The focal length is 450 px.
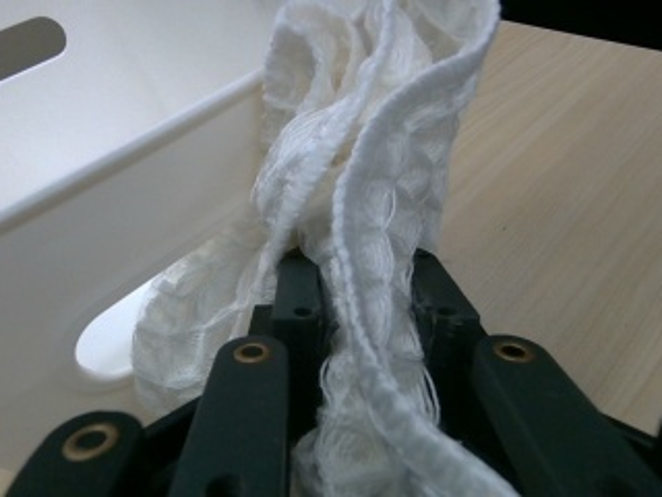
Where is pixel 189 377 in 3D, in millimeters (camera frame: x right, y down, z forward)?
(-39, 36, 123)

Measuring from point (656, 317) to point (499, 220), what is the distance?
0.288 ft

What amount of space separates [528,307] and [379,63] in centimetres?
16.4

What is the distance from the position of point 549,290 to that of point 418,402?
0.578 ft

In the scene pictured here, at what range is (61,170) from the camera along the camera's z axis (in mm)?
310

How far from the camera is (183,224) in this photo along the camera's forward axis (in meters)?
0.111

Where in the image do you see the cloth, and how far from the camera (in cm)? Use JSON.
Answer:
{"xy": [367, 156], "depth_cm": 8.8}

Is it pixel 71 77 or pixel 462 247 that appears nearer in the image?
pixel 462 247

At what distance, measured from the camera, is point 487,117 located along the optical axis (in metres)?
0.327

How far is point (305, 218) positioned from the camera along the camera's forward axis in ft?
0.325

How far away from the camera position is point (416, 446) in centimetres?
6.5

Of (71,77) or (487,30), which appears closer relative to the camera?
(487,30)

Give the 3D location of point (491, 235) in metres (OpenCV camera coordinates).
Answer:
(0.090, -0.008, 0.254)

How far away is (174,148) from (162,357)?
0.064m

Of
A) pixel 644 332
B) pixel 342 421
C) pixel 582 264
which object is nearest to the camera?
pixel 342 421

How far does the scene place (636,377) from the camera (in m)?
0.193

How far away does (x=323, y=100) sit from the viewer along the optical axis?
4.22 inches

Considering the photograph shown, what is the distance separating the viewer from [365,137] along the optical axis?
8.8 centimetres
